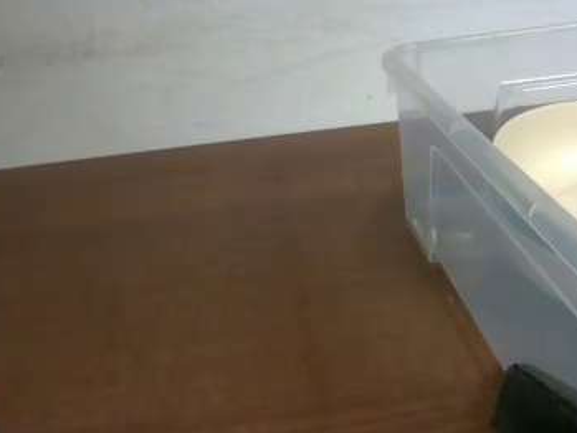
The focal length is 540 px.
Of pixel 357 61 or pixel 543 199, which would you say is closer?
pixel 543 199

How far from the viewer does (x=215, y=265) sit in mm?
419

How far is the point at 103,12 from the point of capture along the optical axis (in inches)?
21.18

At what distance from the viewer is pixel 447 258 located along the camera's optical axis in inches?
14.67

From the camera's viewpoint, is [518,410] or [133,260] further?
[133,260]

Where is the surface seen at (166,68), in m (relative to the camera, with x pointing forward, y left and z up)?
(0.575, 0.134, 0.162)

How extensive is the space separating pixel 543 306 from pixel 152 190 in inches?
15.20

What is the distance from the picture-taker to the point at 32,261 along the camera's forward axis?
43.9 cm

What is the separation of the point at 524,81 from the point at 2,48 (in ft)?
1.65

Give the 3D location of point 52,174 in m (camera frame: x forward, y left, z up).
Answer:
(0.583, 0.266, 0.047)

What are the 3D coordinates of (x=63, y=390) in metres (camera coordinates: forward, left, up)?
(0.320, 0.138, -0.107)

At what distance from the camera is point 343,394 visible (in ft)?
1.01

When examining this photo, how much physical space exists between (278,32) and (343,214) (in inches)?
8.97

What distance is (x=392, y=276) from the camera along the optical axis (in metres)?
0.39

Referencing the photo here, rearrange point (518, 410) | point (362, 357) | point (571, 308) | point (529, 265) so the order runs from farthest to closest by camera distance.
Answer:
point (362, 357), point (529, 265), point (571, 308), point (518, 410)

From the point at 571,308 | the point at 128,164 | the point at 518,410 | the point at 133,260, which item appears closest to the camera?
the point at 518,410

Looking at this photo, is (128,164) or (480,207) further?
(128,164)

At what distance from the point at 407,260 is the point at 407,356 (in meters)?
0.10

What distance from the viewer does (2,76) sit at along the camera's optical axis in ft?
1.83

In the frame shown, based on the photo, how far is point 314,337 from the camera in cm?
34.6

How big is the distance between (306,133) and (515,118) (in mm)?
277

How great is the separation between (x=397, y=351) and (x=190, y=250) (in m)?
0.19

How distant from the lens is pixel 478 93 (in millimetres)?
404
